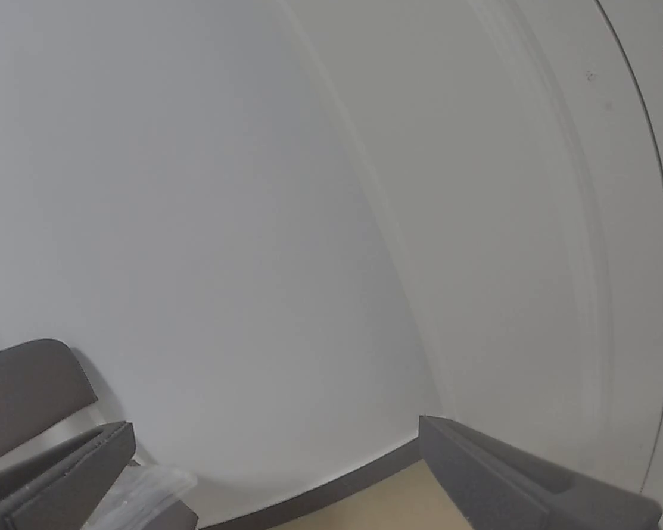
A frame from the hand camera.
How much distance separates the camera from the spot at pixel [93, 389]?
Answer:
57.2 centimeters
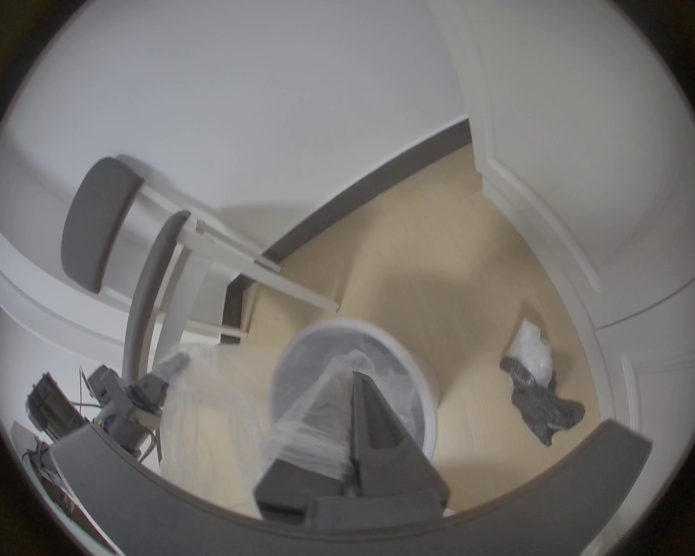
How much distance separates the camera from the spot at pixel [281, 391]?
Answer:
24.4 centimeters
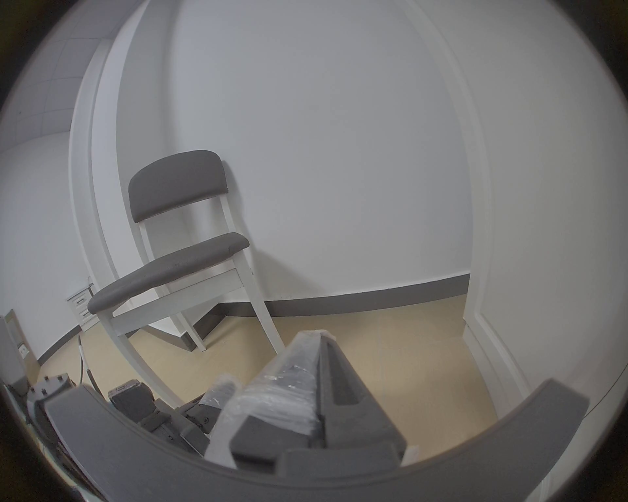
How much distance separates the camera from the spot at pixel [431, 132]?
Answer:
39.2 centimeters
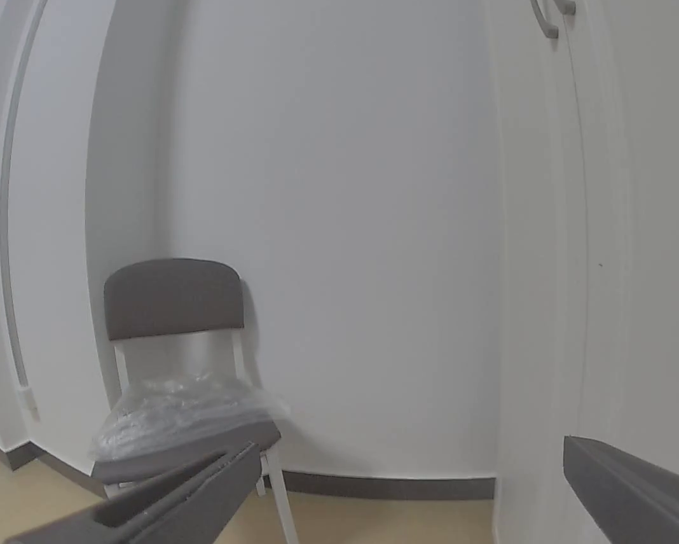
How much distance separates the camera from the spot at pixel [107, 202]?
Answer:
88.8 centimeters
